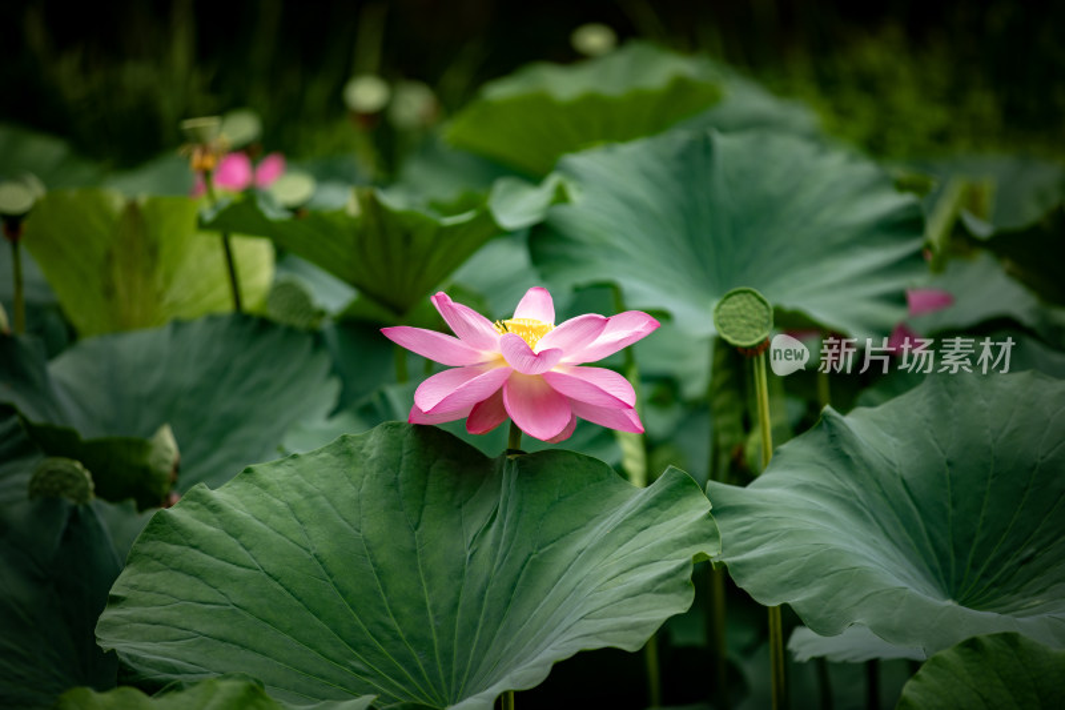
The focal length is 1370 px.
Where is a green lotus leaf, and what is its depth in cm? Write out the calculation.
Pixel: (406, 573)
Edges: (113, 600), (715, 541)
Size in pixels = √((715 − 113)² + (600 − 541)²) = 605 px
True size ≈ 51.7 cm
Depth = focal length × true size ÷ size in pixels = 1370 × 51.7 ÷ 605 = 117.1 cm
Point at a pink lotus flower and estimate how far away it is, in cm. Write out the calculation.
Pixel: (525, 368)
Edges: (381, 331), (631, 386)
Size in pixels = √((631 − 381)² + (386 − 331)²) = 256 px
True size ≈ 22.2 cm
Depth = focal length × true size ÷ size in pixels = 1370 × 22.2 ÷ 256 = 118.8 cm
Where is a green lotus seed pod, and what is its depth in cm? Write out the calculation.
Pixel: (61, 480)
Edges: (31, 477), (92, 485)
Size in pixels = √((92 − 31)² + (485 − 477)²) = 62 px
True size ≈ 5.9 cm
Depth = focal length × true size ÷ size in pixels = 1370 × 5.9 ÷ 62 = 130.4 cm
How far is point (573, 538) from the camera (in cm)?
118.8
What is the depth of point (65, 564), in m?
1.28
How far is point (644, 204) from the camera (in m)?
1.71
